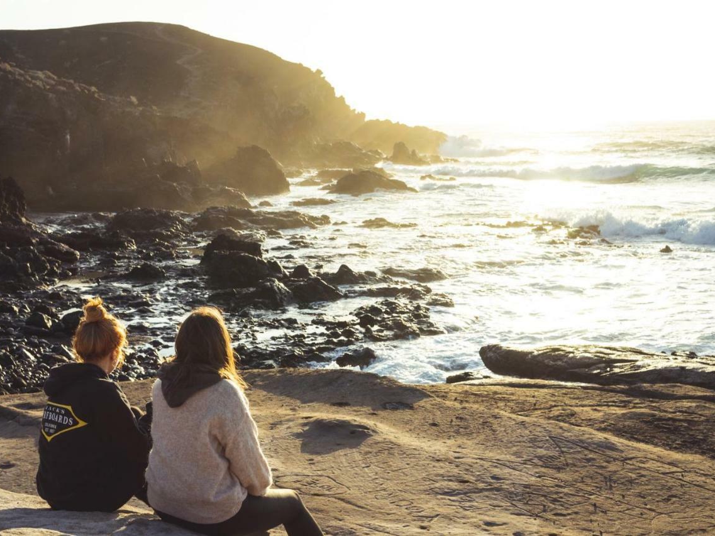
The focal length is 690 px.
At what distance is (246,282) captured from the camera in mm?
15718

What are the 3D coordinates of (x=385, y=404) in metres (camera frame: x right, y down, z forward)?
(0.32, 1.52, 7.71)

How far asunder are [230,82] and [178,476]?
2544 inches

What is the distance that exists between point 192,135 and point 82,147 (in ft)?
39.5

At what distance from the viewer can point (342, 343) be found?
38.2 feet

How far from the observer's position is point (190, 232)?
23.8m

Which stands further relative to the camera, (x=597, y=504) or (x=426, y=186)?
(x=426, y=186)

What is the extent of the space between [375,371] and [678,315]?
656cm

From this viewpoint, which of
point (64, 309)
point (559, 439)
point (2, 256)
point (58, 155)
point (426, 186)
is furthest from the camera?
point (426, 186)

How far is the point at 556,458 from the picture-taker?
19.3 ft

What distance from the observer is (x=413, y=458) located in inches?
235

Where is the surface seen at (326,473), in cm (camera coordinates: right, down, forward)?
(-25, 169, 568)

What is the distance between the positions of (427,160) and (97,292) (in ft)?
190

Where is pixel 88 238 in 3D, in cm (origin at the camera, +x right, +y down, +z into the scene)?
(-801, -88, 2046)

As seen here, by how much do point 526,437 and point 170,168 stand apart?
30.8m

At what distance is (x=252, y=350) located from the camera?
11189mm

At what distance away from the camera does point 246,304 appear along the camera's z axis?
46.5ft

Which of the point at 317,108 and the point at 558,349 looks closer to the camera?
the point at 558,349

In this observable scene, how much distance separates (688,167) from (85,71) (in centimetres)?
5110

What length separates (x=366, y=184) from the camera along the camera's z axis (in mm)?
40104

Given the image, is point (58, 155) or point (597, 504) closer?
point (597, 504)

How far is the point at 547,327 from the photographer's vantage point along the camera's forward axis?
12.7 metres

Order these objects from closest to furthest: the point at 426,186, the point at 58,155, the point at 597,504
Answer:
1. the point at 597,504
2. the point at 58,155
3. the point at 426,186
